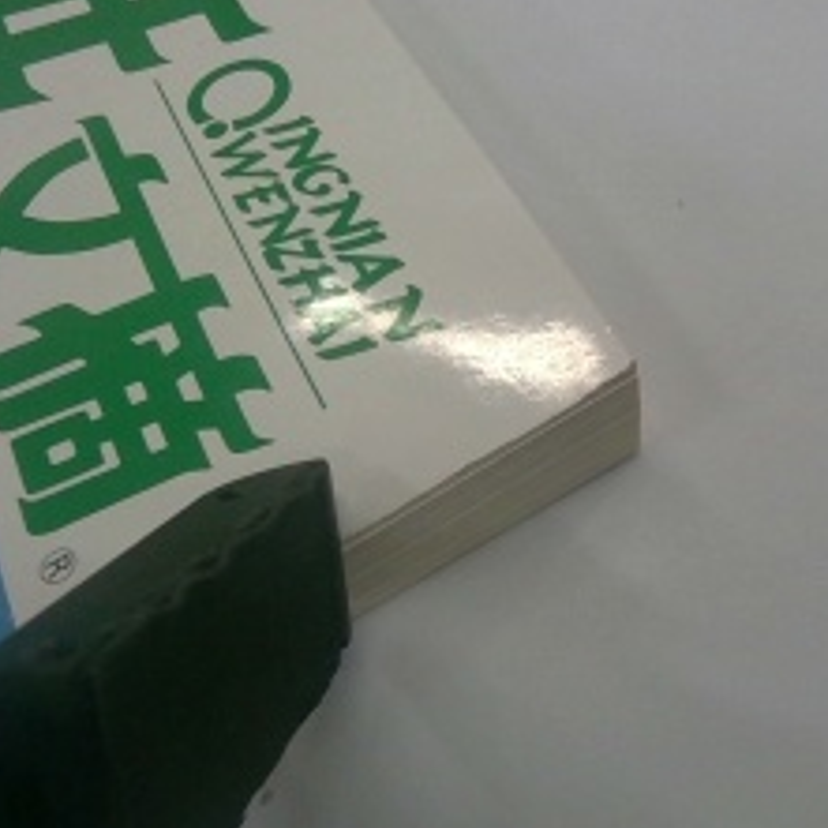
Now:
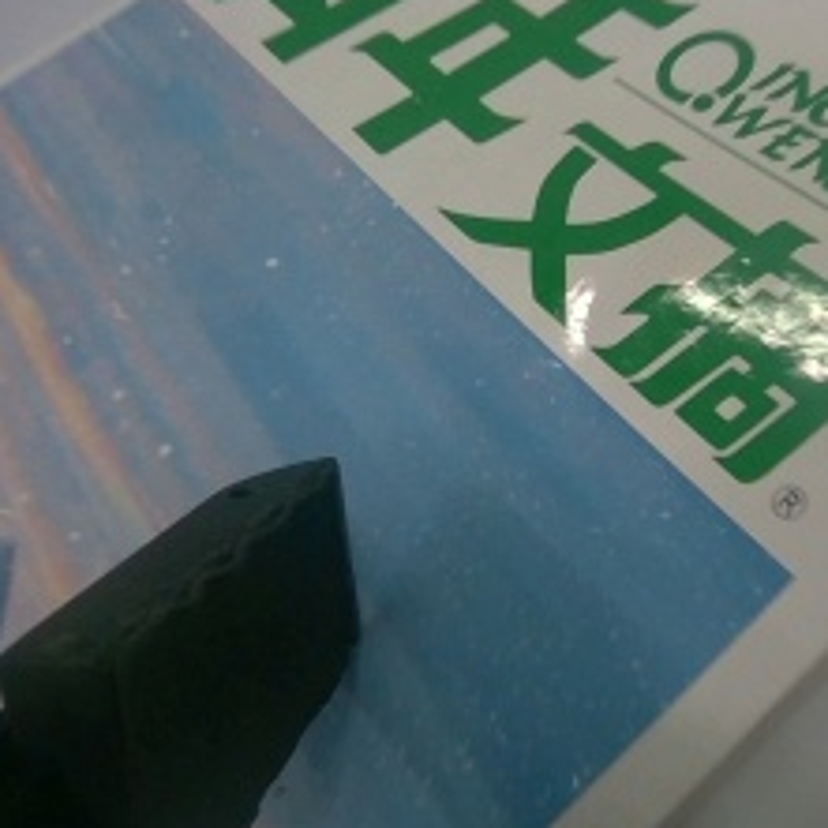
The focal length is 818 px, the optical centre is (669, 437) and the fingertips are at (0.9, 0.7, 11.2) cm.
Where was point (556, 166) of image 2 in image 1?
[48, 153]
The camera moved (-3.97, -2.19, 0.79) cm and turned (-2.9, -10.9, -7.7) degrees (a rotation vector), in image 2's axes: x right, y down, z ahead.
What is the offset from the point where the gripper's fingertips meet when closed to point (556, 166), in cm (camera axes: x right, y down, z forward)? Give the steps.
Same point in image 1: (48, 153)
Lens distortion: small
With the camera's turn undone = (48, 153) rotated by (2.9, 10.9, 7.7) degrees = (295, 76)
Shift in x = 295 - 556 = -261 px
Pixels from centre = 295 - 669 = -374 px
Depth = (focal length * move right - pixels from centre * move ahead) / shift = (818 * (-3.97) - (-374) * 0.79) / (-261) = (-3247.46 - (-295.46)) / (-261) = -2952 / (-261) = 11.3 cm
Right of the camera = (x - centre x) * depth / focal length = (556 - 669) * 11.3 / 818 = -1.6 cm
Down from the camera = (y - centre y) * depth / focal length = (166 - 437) * 11.3 / 818 = -3.7 cm
Offset = (right, down, depth) - fingertips = (-1.6, -3.7, 11.3) - (0.9, 0.7, 11.2) = (-2.5, -4.4, 0.1) cm
Is that point where the fingertips would close? no
